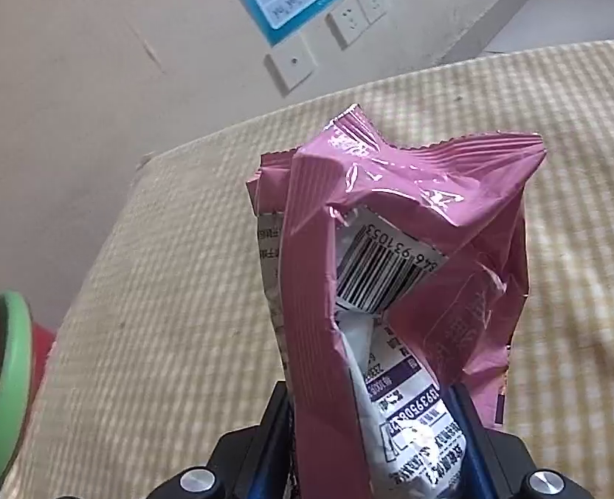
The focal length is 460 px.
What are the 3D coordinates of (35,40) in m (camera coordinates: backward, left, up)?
(-0.499, 0.386, 0.293)

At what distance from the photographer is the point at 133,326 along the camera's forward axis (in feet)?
1.05

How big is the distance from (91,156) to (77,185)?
0.05m

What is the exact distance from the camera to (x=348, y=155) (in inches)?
3.63

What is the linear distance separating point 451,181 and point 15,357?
0.39 metres

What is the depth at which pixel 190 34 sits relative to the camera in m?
0.66

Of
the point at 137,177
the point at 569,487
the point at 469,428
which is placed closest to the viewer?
the point at 569,487

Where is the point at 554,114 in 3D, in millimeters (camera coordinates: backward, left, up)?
(-252, -156, 90)

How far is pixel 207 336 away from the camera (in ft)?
0.90

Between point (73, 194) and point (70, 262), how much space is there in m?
0.11

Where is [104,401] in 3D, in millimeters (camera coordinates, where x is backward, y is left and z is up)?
(-284, 146, -102)

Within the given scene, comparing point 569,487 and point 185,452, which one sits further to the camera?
point 185,452

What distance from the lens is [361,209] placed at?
0.09 meters

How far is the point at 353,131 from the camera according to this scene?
0.10m

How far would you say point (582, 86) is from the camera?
25.8 centimetres

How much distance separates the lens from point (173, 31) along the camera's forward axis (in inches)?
25.29

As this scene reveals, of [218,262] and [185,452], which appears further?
[218,262]

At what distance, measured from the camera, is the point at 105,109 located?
2.016 feet

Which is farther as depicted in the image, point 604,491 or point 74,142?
point 74,142

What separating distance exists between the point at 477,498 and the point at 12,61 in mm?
681

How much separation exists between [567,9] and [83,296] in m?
1.52

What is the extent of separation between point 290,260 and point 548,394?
5.21 inches

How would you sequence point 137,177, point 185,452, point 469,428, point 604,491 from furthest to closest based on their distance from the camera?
point 137,177 → point 185,452 → point 604,491 → point 469,428
